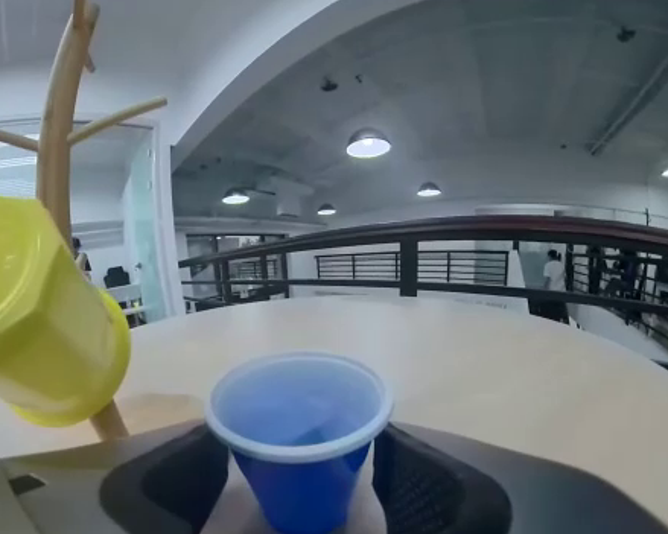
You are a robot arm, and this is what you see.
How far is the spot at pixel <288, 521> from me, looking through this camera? 5.6 cm
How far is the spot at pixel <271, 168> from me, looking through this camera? 500.6 cm
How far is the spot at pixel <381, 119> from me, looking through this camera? 360.3 cm
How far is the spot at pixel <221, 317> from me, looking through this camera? 52.2 cm
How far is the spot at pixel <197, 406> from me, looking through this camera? 15.9 cm
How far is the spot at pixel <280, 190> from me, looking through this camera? 496.3 cm
